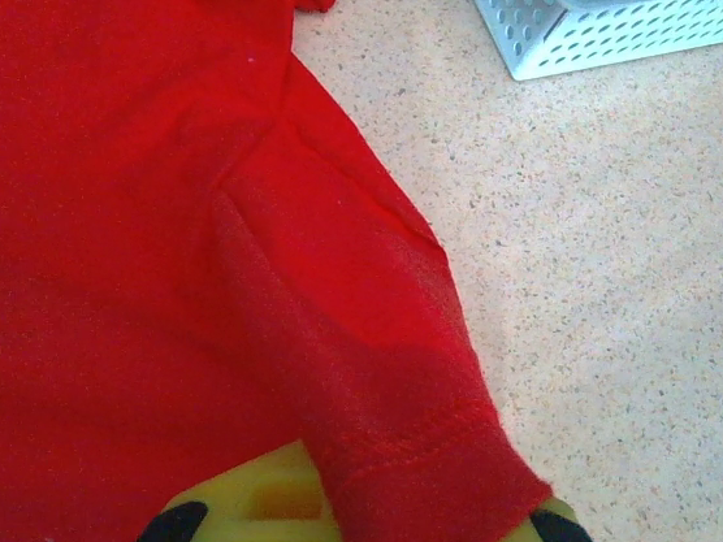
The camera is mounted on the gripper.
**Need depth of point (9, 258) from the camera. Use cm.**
25.1 cm

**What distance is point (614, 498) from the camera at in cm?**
30.1 cm

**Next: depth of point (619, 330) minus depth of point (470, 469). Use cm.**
26.6 cm

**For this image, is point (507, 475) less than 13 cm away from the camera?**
yes

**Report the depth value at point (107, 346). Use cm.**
24.1 cm

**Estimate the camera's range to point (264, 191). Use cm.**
26.9 cm

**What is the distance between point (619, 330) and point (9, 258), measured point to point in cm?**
36.3 cm

